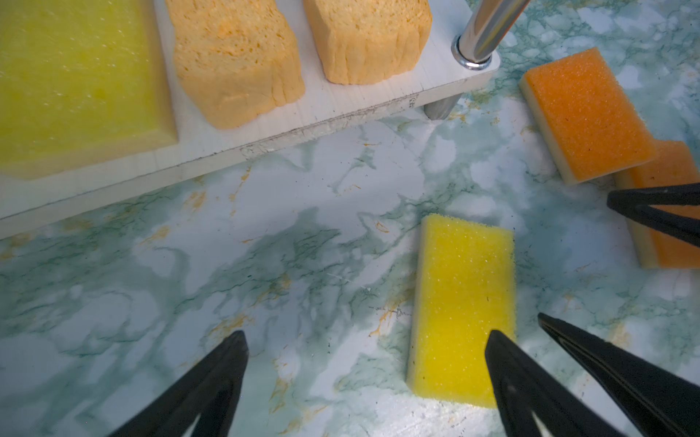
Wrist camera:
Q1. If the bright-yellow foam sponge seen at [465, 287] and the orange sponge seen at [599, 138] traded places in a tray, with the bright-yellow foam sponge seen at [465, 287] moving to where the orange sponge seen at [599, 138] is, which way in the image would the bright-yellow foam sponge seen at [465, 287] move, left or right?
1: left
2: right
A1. 2

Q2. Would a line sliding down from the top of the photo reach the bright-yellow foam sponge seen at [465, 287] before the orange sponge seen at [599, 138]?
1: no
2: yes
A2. 1

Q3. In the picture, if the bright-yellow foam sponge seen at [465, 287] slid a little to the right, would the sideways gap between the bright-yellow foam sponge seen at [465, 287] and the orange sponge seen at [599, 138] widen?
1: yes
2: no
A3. 2

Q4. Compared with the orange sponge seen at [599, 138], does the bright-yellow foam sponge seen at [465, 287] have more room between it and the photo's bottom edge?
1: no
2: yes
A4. 1

